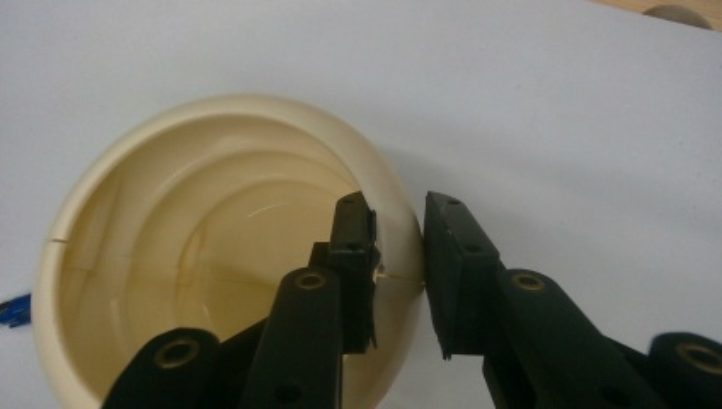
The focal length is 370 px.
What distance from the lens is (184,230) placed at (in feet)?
0.388

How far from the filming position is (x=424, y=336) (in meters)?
0.175

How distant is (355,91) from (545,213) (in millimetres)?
125

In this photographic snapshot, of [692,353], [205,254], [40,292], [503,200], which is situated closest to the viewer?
[692,353]

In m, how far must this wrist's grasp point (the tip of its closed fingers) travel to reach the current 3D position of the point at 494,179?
0.107

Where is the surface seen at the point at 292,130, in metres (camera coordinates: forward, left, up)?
(0.096, 0.018, 0.019)

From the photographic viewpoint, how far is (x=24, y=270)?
7.56 inches

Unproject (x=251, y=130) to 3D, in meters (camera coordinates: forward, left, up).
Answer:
(0.096, 0.028, 0.019)

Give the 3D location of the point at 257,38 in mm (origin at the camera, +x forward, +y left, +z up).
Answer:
(233, 65, 105)

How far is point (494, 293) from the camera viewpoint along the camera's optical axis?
7.1 centimetres

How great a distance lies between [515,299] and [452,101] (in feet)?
0.553

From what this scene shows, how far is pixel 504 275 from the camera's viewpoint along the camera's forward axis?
0.071 metres

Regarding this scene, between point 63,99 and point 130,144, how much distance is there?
7.59 inches

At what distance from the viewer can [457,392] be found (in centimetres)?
16.7

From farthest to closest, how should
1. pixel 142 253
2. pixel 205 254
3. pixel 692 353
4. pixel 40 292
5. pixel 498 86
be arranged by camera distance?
pixel 498 86 → pixel 205 254 → pixel 142 253 → pixel 40 292 → pixel 692 353

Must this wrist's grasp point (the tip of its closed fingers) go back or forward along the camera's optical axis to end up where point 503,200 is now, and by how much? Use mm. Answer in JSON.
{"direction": "forward", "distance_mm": 82}

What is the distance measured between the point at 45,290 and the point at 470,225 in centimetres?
9.2

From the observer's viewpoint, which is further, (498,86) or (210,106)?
(498,86)

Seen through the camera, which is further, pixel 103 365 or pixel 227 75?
pixel 227 75

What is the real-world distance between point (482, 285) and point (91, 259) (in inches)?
3.56

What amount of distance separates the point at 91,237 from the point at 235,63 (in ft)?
0.553

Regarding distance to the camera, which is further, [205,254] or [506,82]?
[506,82]

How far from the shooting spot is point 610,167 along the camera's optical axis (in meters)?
0.197

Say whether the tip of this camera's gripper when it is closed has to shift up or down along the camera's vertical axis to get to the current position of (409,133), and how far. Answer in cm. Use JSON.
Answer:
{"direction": "up", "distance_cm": 4.6}

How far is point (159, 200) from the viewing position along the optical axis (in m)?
0.102

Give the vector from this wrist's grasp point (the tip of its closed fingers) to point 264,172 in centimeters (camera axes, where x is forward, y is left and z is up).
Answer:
(0.8, 4.0, 1.7)

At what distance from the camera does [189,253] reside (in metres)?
0.124
